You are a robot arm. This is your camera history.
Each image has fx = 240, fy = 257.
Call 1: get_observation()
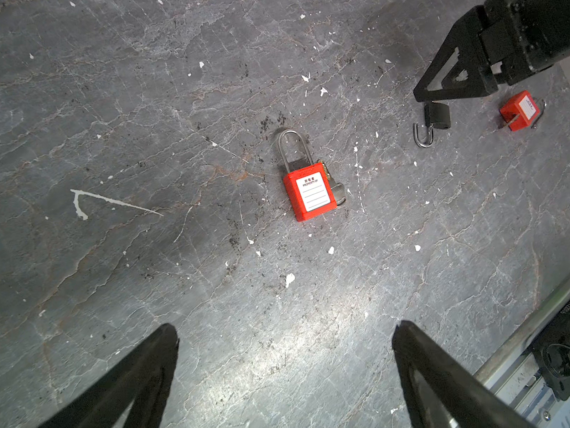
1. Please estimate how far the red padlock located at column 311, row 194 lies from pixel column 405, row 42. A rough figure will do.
About 10in.
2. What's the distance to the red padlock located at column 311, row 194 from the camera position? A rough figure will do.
About 9in.
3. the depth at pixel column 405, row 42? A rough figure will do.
About 13in.
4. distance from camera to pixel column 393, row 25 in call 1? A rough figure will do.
About 12in.
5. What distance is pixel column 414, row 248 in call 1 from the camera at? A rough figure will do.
About 11in.
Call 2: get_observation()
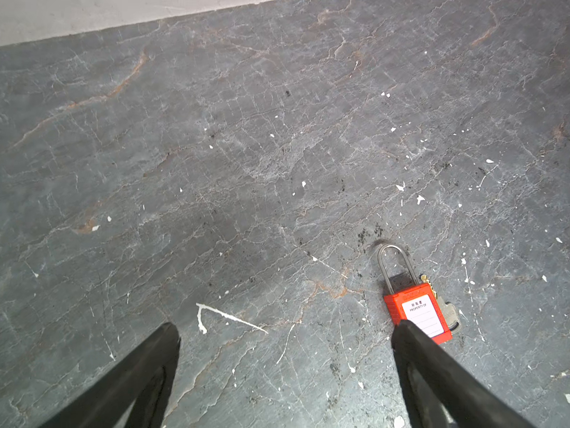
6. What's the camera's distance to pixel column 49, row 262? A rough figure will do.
About 9in.
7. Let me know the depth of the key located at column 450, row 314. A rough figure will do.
About 9in.
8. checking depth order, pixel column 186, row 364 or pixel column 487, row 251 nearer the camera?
Pixel column 186, row 364.
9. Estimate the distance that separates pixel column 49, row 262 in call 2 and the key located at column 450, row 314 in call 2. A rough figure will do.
About 15in.
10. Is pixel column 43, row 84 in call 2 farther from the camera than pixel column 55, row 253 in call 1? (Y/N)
Y.
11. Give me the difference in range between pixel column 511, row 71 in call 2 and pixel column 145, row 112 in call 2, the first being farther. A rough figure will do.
About 2in.
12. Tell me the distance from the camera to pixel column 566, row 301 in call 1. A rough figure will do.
About 14in.
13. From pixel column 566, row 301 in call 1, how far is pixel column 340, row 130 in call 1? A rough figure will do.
About 16in.
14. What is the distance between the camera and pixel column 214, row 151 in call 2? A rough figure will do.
About 11in.
